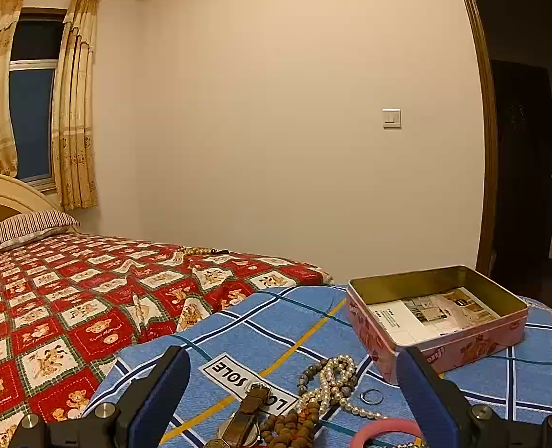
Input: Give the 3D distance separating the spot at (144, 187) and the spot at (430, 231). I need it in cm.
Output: 206.7 cm.
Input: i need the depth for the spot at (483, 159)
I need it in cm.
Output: 106.2 cm.
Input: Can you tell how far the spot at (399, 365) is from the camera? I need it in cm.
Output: 9.5 cm.
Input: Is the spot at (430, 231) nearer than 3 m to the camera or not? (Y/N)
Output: Y.
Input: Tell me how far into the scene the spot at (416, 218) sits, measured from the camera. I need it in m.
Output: 1.272 m.
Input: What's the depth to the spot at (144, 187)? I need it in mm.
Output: 2231 mm.
